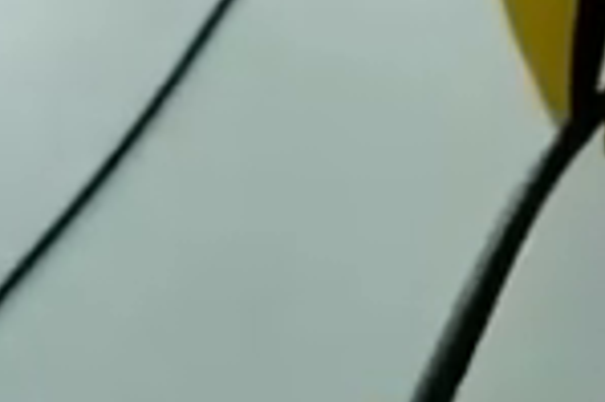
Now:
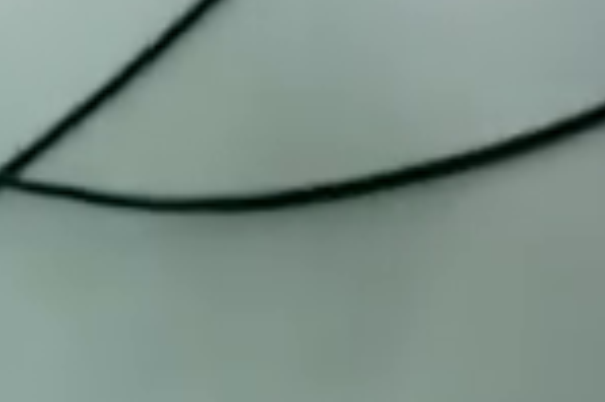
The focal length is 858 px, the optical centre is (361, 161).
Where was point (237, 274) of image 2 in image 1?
[235, 318]
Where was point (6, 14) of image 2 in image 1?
[13, 110]
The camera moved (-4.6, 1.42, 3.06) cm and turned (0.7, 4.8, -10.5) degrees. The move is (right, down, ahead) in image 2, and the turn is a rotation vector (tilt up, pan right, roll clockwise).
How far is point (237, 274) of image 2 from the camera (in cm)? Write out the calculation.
Same point in image 1: (235, 318)
Lens distortion: small
Without the rotation = (235, 318) rotated by (-0.7, -4.8, 10.5) degrees = (132, 299)
Shift in x = 132 - 237 = -105 px
Pixels from centre = 132 - 361 = -229 px
Depth = (focal length × move right - pixels from centre × move ahead) / shift = (858 × (-4.6) - (-229) × 3.06) / (-105) = (-3946.8 - (-700.74)) / (-105) = -3246.06 / (-105) = 30.9 cm
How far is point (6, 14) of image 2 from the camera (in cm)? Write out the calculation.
Same point in image 1: (13, 110)
Lens distortion: too large to triangulate
Depth by eye ≈ 43.6 cm
